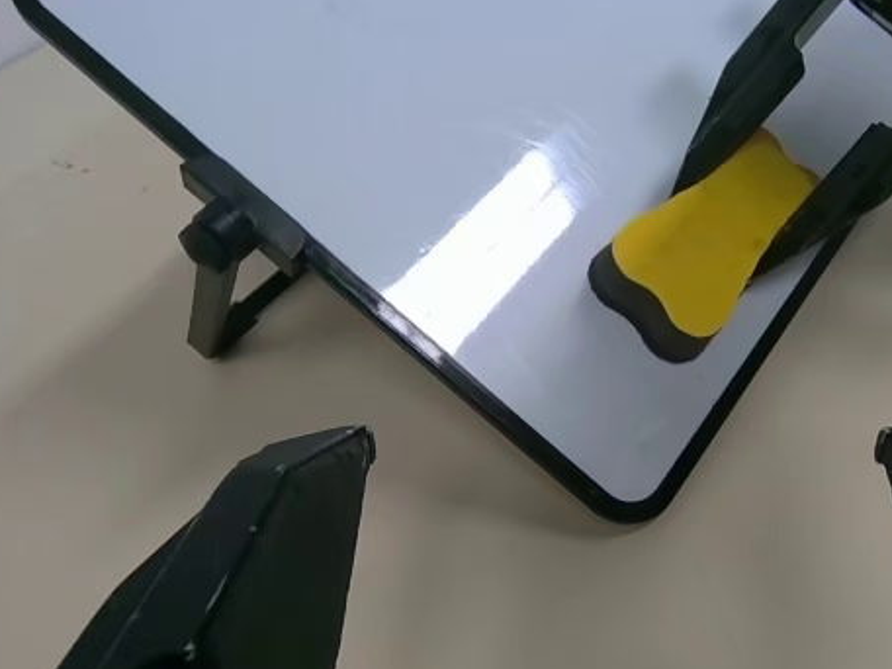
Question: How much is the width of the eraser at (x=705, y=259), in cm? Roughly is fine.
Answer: 3 centimetres or so.

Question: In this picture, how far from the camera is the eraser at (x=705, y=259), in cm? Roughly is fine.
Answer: The camera is 19 centimetres from the eraser at (x=705, y=259).

